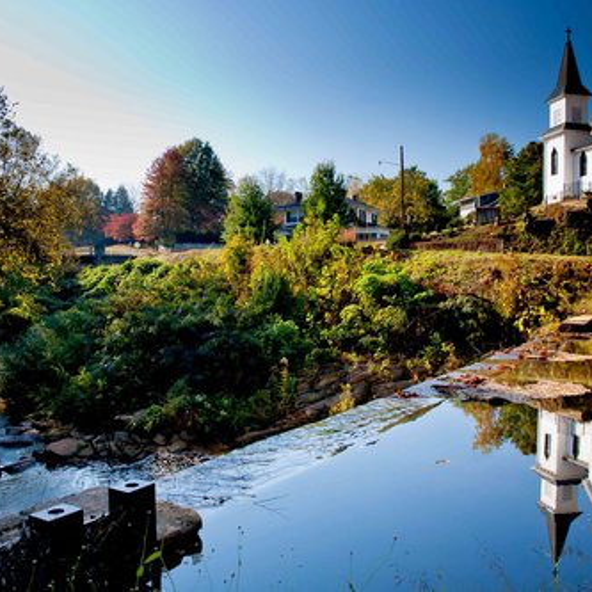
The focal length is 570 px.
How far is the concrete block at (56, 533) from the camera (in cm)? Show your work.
Edges: (29, 529), (84, 529)
True span ≈ 26.6 cm
Span in the image = 84 - 29 = 55 px
Depth = focal length × true span / span in the image = 570 × 26.6 / 55 = 275.7 cm
